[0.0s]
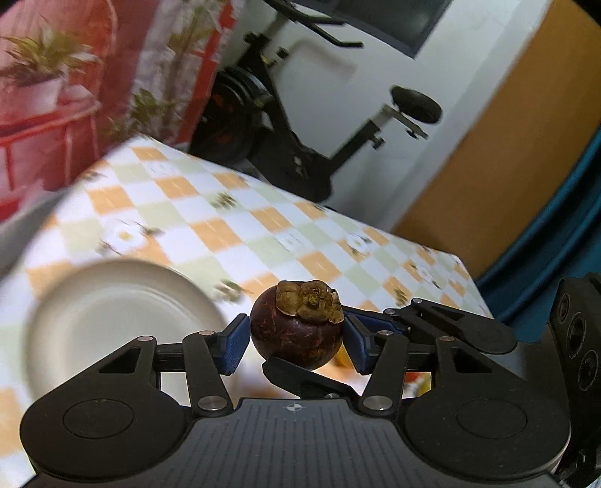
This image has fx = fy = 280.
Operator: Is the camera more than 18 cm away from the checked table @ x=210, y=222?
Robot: Yep.
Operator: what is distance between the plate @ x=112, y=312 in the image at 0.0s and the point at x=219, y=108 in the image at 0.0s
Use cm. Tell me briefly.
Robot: Estimated: 108.0 cm.
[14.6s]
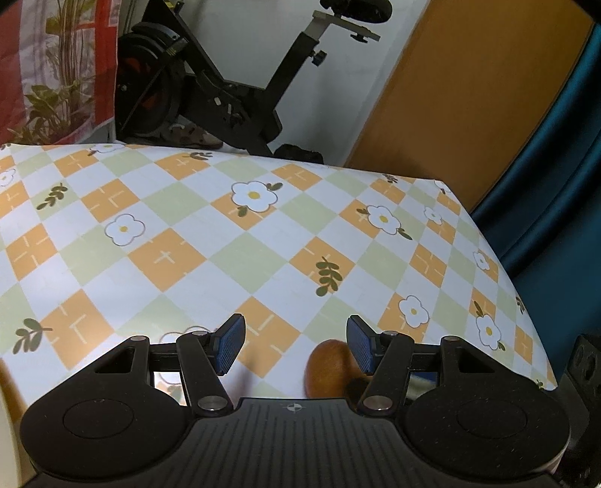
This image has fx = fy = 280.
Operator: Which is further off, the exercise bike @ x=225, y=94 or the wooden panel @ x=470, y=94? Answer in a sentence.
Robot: The more distant is the exercise bike.
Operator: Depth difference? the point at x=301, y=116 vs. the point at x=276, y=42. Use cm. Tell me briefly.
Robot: Estimated 21.6 cm.
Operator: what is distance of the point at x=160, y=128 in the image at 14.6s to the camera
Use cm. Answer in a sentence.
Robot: It's roughly 93.3 cm from the lens.
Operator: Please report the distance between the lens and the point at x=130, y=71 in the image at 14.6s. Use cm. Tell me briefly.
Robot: Roughly 74.2 cm.
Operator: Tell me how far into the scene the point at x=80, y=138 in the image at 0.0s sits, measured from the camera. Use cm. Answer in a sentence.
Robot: I'd say 54.7 cm.
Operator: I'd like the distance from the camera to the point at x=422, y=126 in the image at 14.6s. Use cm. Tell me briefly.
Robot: Looks like 46.6 cm.
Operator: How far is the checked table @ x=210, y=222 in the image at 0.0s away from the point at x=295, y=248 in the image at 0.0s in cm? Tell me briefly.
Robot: About 12.7 cm.
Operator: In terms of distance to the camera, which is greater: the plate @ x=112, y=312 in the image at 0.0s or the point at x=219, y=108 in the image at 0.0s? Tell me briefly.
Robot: the point at x=219, y=108 in the image at 0.0s
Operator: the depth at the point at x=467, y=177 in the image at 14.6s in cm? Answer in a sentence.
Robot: Its depth is about 50.6 cm.
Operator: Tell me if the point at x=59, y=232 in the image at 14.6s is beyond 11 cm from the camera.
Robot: Yep.
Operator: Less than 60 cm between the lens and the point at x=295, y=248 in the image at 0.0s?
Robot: Yep.
